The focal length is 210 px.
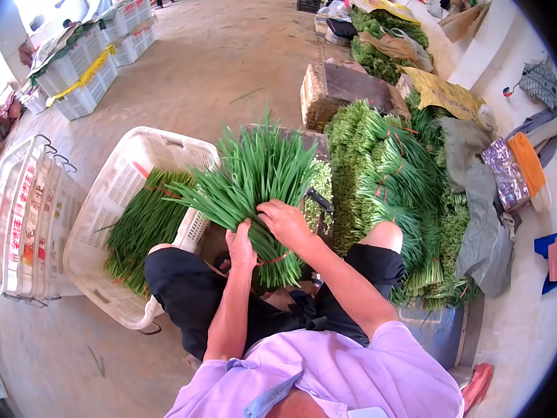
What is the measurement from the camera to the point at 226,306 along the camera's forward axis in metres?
0.442

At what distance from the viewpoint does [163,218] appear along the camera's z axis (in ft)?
2.659

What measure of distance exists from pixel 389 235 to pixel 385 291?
157 mm

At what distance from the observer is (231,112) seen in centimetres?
117.8

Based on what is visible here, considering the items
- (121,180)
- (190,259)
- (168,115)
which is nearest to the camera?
(190,259)

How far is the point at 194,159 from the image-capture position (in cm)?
77.3

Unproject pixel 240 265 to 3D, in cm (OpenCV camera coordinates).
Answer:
(-8.7, 13.1, 48.1)

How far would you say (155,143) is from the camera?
0.768 metres

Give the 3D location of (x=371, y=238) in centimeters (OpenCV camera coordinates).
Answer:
(26.0, 8.1, 54.9)

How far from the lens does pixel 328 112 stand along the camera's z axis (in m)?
1.072

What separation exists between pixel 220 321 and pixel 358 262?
14.82 inches

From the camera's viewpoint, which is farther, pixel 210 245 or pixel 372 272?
pixel 210 245

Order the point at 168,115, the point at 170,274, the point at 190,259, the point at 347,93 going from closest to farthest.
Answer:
the point at 170,274
the point at 190,259
the point at 347,93
the point at 168,115

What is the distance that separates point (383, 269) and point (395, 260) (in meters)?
0.043

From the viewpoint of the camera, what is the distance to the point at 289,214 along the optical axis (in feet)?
1.487

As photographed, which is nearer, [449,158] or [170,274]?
[170,274]

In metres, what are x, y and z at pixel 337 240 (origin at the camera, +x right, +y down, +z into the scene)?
(0.267, 0.142, 0.934)

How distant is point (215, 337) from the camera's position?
1.333 feet

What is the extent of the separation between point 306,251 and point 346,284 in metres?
0.113

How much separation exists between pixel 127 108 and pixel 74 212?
3.033ft

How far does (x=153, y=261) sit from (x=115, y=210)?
557mm

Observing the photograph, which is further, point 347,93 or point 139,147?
point 347,93

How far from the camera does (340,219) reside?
93.4cm
